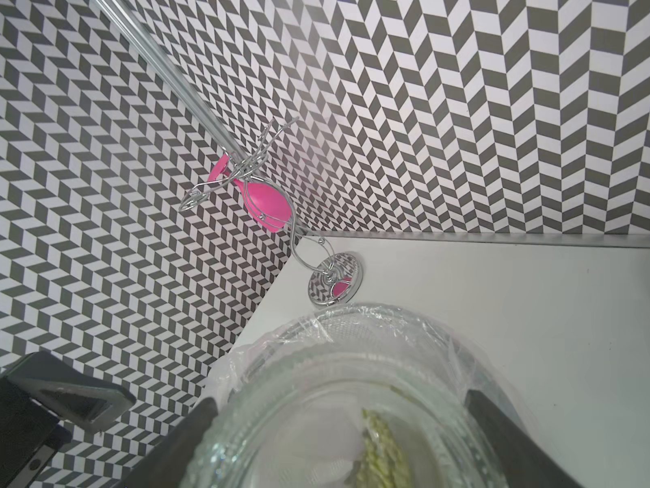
Which is nearer to the camera, would you say: the jar near <336, 431> or the spot at <567, 441>? -> The jar near <336, 431>.
between the spot at <613, 406> and the spot at <320, 303> which is further from camera -> The spot at <320, 303>.
How big is the depth gap between the spot at <178, 47> and the spot at <424, 433>, in cm? -> About 50.8 cm.
I'd like to know the distance between the spot at <613, 406> and the jar near <336, 431>. Report lengths in cm. -> About 39.9 cm.
what depth is the spot at <388, 29> at
Report lengths in cm. -> About 35.6 cm.
Estimate how far from the lens the spot at <261, 68> is. Report lengths in cm. -> About 51.1 cm.
